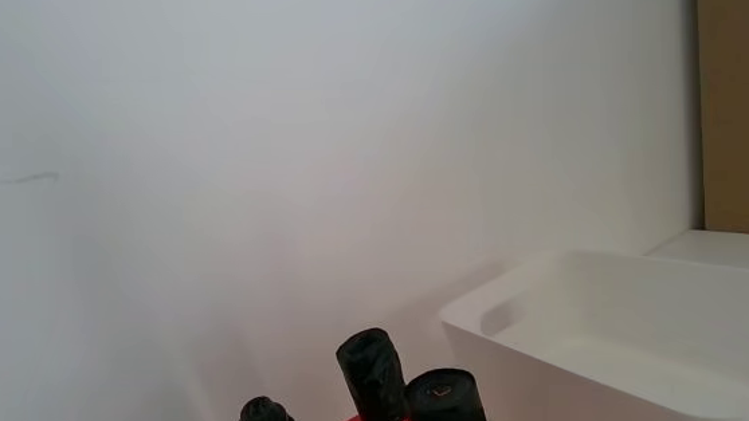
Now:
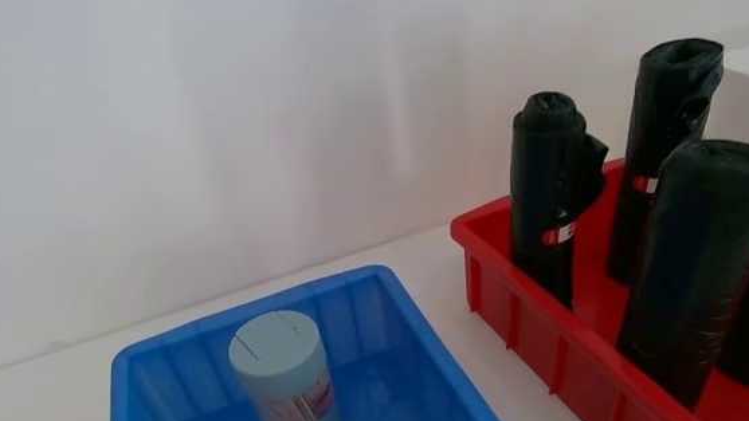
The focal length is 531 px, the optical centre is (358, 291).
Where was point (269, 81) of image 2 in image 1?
[79, 406]
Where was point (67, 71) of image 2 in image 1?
out of view
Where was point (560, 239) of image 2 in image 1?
out of view
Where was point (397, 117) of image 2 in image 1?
[203, 404]
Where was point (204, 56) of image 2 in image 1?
[18, 403]
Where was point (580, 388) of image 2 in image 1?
out of view
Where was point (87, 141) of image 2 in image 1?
out of view
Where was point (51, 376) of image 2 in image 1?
out of view
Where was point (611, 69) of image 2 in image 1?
[381, 322]
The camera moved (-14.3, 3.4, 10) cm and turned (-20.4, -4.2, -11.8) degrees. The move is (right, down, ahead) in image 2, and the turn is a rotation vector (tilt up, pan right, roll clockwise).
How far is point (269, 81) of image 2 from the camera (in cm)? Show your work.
Match in image 1: (79, 406)
Lens distortion: small
Corrected for the turn = (79, 406) rotated by (20.4, 4.2, 11.8) degrees = (128, 161)
Disparity in x = 128 - 269 = -141 px
Pixels from centre = 128 - 358 = -230 px
Depth = (focal length · move right - pixels from centre · move ahead) / disparity = (531 · (-14.3) - (-230) · 10) / (-141) = (-7593.3 - (-2300)) / (-141) = -5293.3 / (-141) = 37.5 cm
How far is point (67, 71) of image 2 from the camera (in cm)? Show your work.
Match in image 1: out of view, so can't triangulate
Estimated depth ≈ 32.3 cm
